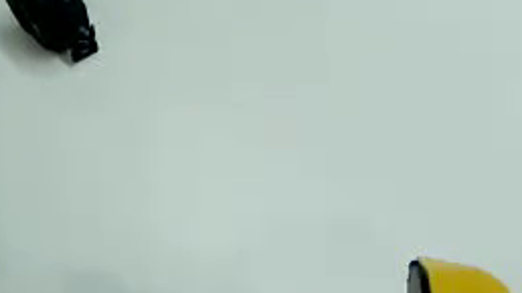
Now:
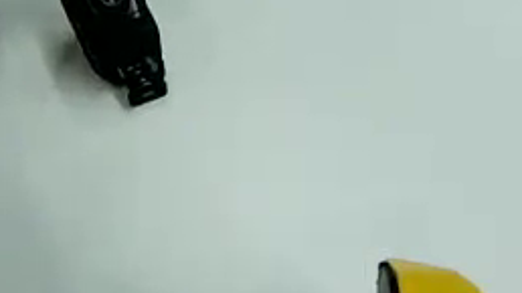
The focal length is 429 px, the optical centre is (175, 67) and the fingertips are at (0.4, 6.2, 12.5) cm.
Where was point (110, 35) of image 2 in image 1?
[50, 15]
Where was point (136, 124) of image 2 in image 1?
[80, 79]
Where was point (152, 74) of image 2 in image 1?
[86, 38]
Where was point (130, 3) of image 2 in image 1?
out of view
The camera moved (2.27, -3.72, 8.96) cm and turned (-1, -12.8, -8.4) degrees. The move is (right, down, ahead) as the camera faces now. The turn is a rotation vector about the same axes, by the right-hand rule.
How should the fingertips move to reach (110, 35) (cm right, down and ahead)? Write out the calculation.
Same point in image 1: (50, 15)
Lens distortion: too large to triangulate
Depth ~ 24.7 cm
Right of the camera = (x - centre x) * depth / focal length = (110 - 175) * 24.7 / 429 = -3.7 cm
Down from the camera = (y - centre y) * depth / focal length = (35 - 67) * 24.7 / 429 = -1.8 cm
From the fingertips = (right, down, depth) - fingertips = (-3.7, -1.8, 24.7) - (0.4, 6.2, 12.5) = (-4.1, -8.0, 12.2) cm
Is that point where the fingertips would close? no
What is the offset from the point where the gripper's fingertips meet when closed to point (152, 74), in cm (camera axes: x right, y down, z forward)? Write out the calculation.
Same point in image 1: (86, 38)
Lens distortion: small
Corrected for the turn = (86, 38) rotated by (1, 12.8, 8.4) degrees = (188, 26)
Parallax in y = 26 - 74 = -48 px
Pixels from centre = 26 - 67 = -41 px
Depth = (focal length * move down - pixels from centre * move ahead) / parallax = (429 * (-3.72) - (-41) * 8.96) / (-48) = (-1595.88 - (-367.36)) / (-48) = -1228.52 / (-48) = 25.6 cm
Right of the camera = (x - centre x) * depth / focal length = (152 - 175) * 25.6 / 429 = -1.4 cm
Down from the camera = (y - centre y) * depth / focal length = (74 - 67) * 25.6 / 429 = 0.4 cm
From the fingertips = (right, down, depth) - fingertips = (-1.4, 0.4, 25.6) - (0.4, 6.2, 12.5) = (-1.8, -5.8, 13.1) cm
Is that point where the fingertips would close? no
